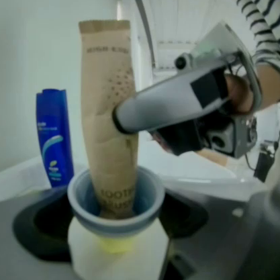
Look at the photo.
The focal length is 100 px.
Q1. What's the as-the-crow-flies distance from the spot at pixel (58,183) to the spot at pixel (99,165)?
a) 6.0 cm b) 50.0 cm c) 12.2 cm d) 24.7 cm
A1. c) 12.2 cm

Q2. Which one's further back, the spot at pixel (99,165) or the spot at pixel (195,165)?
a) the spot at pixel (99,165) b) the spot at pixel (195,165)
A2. b) the spot at pixel (195,165)

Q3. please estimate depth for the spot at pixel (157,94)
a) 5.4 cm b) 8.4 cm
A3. b) 8.4 cm

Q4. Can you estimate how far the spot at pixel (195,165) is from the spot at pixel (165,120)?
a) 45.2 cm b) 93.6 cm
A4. b) 93.6 cm

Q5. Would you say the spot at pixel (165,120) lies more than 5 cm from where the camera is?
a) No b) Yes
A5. b) Yes

